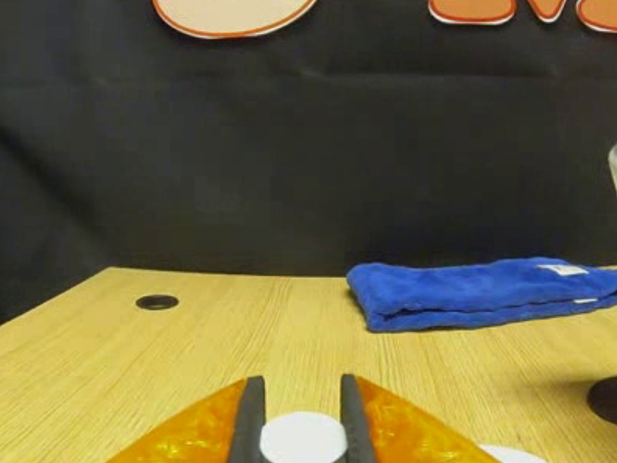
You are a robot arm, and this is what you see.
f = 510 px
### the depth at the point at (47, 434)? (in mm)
That's 322mm.

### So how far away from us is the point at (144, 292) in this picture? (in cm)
68.9cm from the camera.

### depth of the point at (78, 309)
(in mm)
Its depth is about 604mm.

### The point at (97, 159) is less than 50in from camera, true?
yep

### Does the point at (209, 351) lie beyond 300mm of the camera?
yep

